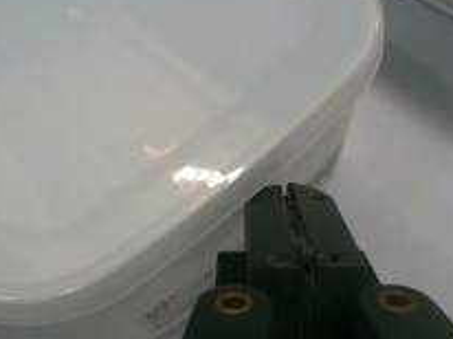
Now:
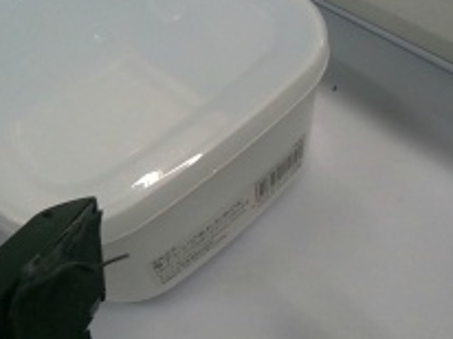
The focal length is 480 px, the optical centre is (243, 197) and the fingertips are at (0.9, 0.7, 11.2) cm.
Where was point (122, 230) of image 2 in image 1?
[119, 290]
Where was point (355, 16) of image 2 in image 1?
out of view
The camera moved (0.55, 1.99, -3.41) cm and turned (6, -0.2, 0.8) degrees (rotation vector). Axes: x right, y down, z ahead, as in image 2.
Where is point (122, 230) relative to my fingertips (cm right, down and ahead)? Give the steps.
In image 1: (119, 290)
Lens distortion: small
Without the rotation = (119, 290) rotated by (-6, 0.2, -0.8) degrees = (119, 345)
Parallax in y = 345 - 230 = 115 px
Pixels from centre = 345 - 197 = 148 px
Depth = (focal length * move down - pixels from centre * move ahead) / parallax = (480 * 1.99 - 148 * (-3.41)) / 115 = (955.2 - (-504.68)) / 115 = 1459.88 / 115 = 12.7 cm
Right of the camera = (x - centre x) * depth / focal length = (122 - 243) * 12.7 / 480 = -3.2 cm
Down from the camera = (y - centre y) * depth / focal length = (230 - 197) * 12.7 / 480 = 0.9 cm
From the fingertips = (right, down, depth) - fingertips = (-3.2, 0.9, 12.7) - (0.9, 0.7, 11.2) = (-4.1, 0.2, 1.5) cm
Would the fingertips close on that exact spot? maybe
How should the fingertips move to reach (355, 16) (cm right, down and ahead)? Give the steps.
In image 1: out of view, so can't triangulate
Estimated depth: about 23.2 cm
Right of the camera = (x - centre x) * depth / focal length = (355 - 243) * 23.2 / 480 = 5.4 cm
Down from the camera = (y - centre y) * depth / focal length = (16 - 197) * 23.2 / 480 = -8.7 cm
From the fingertips = (right, down, depth) - fingertips = (5.4, -8.7, 23.2) - (0.9, 0.7, 11.2) = (4.5, -9.4, 12.0) cm
Would the fingertips close on that exact spot? no
